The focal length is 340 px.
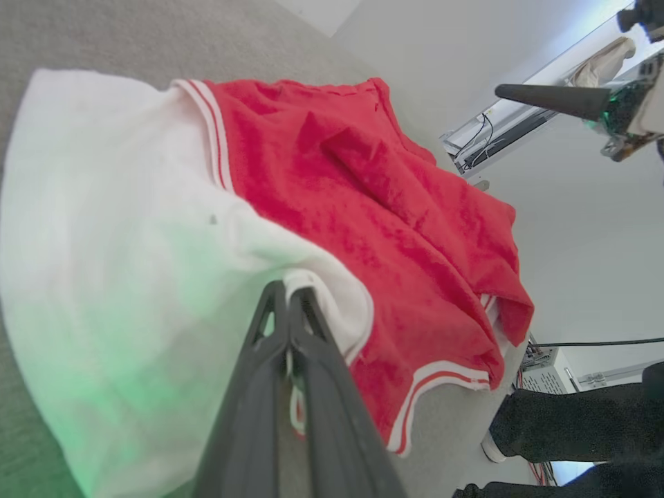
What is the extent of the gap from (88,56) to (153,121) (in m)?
0.047

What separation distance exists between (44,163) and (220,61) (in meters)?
0.151

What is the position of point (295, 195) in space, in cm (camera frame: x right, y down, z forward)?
(-2.1, -3.1, 19.1)

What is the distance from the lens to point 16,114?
0.108 m

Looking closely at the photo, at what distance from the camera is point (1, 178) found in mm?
96

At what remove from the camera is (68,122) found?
0.116 m

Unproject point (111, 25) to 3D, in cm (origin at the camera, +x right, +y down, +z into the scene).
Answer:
(-11.8, -12.1, 16.3)

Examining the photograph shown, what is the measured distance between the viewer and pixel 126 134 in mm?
131

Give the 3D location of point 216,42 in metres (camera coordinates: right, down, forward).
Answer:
(-0.081, -0.146, 0.225)

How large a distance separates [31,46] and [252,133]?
10.3 cm

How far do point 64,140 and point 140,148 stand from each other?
0.027 meters

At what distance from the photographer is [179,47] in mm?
194

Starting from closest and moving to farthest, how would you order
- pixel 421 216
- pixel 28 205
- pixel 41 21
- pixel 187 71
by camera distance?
pixel 28 205 → pixel 41 21 → pixel 187 71 → pixel 421 216

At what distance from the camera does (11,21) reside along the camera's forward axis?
0.122 metres

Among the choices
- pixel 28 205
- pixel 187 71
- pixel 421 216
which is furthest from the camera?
pixel 421 216

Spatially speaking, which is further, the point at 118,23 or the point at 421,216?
the point at 421,216

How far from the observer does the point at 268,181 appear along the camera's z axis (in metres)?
0.178

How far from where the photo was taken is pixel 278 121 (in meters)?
0.191

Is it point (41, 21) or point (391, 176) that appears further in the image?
point (391, 176)

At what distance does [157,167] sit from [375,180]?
152mm

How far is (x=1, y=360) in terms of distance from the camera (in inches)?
3.19

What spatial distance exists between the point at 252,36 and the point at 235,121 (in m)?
0.138

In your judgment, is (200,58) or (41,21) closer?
(41,21)
